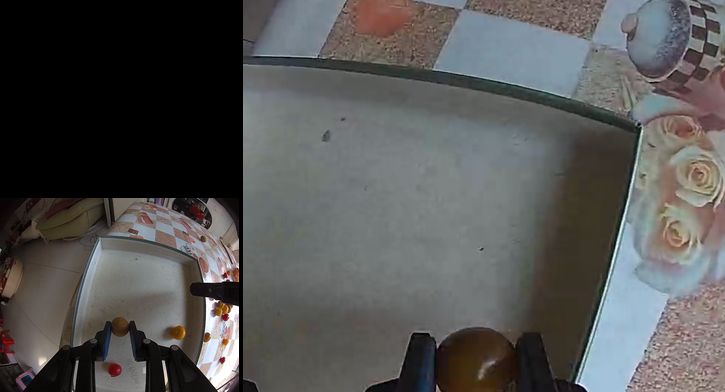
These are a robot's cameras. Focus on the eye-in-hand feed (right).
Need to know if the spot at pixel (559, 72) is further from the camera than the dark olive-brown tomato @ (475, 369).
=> yes
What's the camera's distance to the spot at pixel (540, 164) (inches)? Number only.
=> 6.8
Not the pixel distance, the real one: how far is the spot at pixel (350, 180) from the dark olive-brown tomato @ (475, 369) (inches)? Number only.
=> 4.4
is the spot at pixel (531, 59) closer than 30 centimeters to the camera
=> yes
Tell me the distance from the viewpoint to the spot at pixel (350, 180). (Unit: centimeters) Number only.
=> 19.2
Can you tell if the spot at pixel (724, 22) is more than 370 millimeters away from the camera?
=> no
